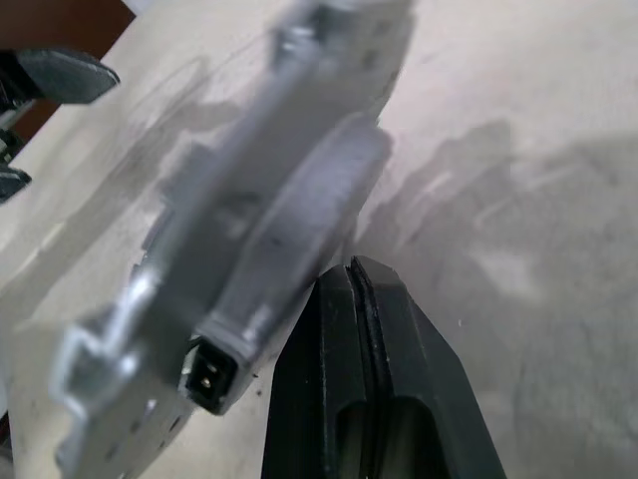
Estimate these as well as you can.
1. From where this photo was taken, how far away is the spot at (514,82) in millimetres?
Somewhere near 140 millimetres.
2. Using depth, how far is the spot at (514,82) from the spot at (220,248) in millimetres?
I get 128 millimetres.
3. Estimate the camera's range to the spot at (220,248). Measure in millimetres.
The camera is 69 millimetres from the spot at (220,248).
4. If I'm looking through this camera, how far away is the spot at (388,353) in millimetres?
Depth: 63 millimetres.
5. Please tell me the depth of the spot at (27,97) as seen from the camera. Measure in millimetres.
210 millimetres, roughly.
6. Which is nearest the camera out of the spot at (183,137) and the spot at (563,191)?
The spot at (563,191), by the look of it.
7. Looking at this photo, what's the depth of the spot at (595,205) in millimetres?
It's roughly 105 millimetres from the lens.
